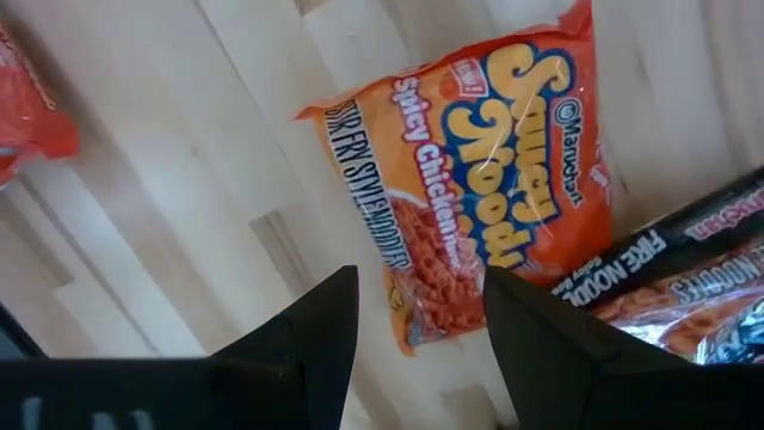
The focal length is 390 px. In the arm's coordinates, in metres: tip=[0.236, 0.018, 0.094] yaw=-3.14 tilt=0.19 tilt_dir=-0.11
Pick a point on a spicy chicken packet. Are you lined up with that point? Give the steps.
Spicy chicken packet: pixel (460, 141)
Where the gripper would land: (440, 221)
Offset right in the picture ≈ 0.006 m
Offset up in the picture ≈ 0.031 m
Picture right, in the arm's axes = (cos(yaw), sin(yaw)) = (cos(-3.14), sin(-3.14)) = (-1.000, -0.002)
Picture up, in the arm's axes = (-sin(yaw), cos(yaw)) = (0.002, -1.000)
Move = offset right · picture right + offset up · picture up = 0.006 · (-1.000, -0.002) + 0.031 · (0.002, -1.000) = (-0.006, -0.031) m
Goal = tip + move = (0.236, 0.018) + (-0.006, -0.031) = (0.230, -0.013) m
Length of the move = √((-0.006)² + (-0.031)²) = 0.032 m
Lined up (within 0.02 m)? 0.032 ≥ 0.02, so no
